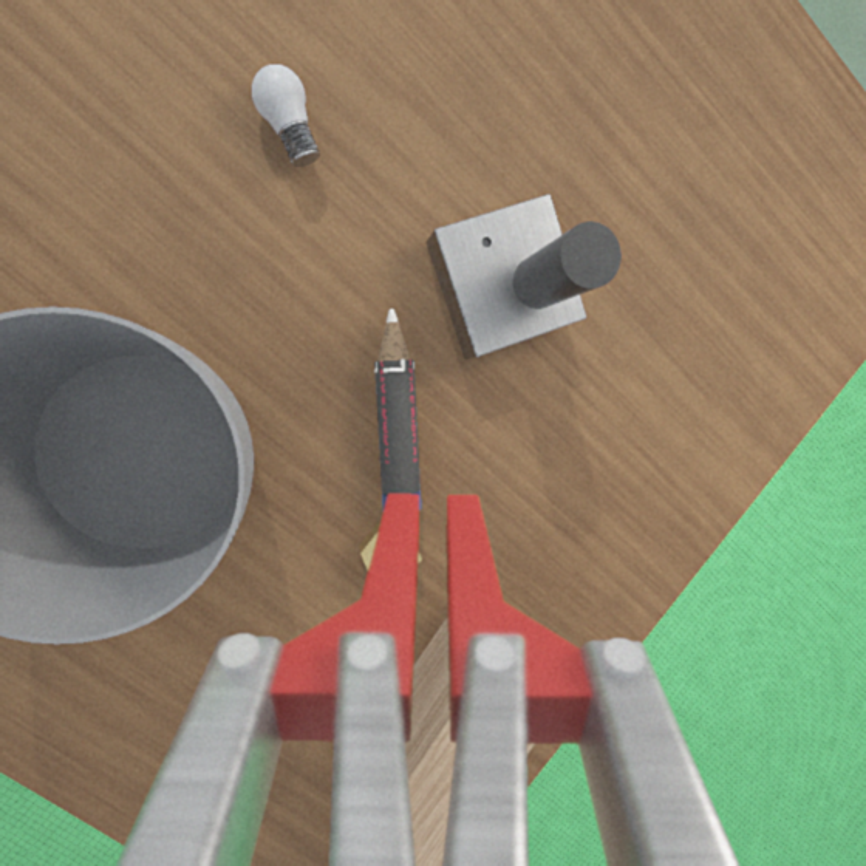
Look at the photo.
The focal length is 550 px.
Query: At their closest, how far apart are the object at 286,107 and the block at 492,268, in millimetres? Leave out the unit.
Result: 60
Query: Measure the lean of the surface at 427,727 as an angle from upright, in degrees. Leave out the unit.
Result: 0
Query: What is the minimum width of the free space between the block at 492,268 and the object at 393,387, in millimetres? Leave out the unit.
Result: 26
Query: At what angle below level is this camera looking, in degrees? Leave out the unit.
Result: 78
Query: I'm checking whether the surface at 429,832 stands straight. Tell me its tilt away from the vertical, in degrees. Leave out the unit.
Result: 90
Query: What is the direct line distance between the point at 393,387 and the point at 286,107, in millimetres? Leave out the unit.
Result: 127
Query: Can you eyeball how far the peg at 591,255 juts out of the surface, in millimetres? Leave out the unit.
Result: 52
